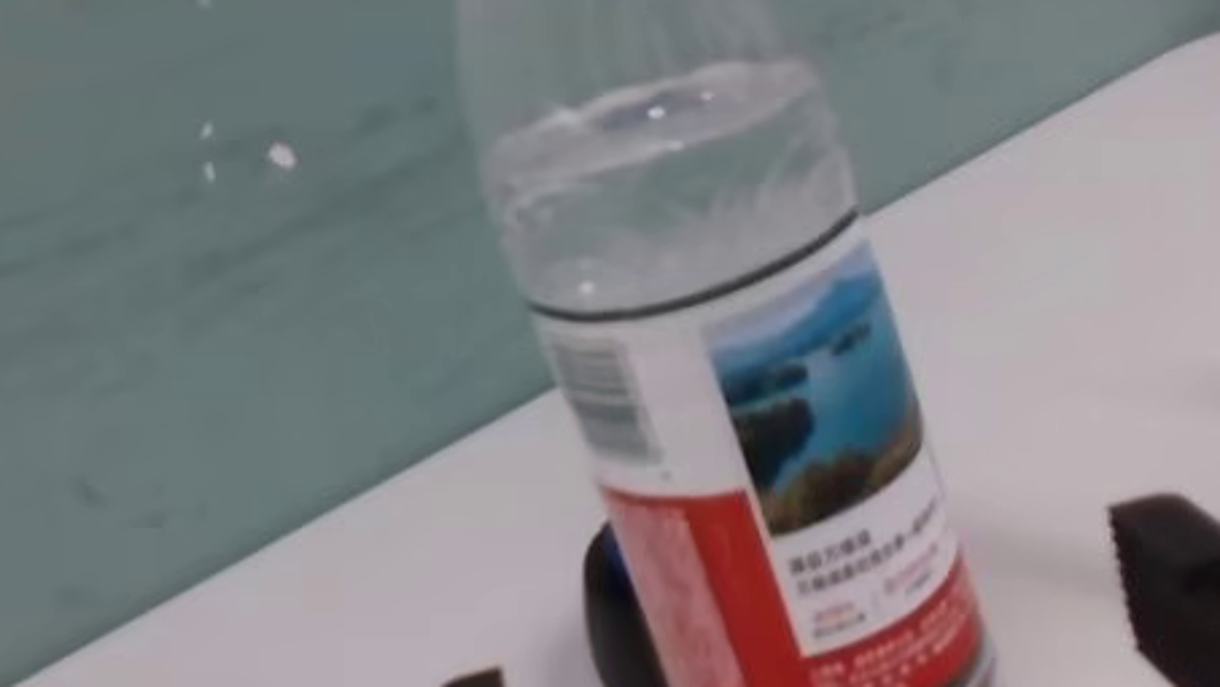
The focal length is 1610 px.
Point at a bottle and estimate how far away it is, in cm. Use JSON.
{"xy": [661, 152], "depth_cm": 26.6}
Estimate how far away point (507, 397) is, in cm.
61.6
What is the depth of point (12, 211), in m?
0.520
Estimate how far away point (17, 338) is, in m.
0.526
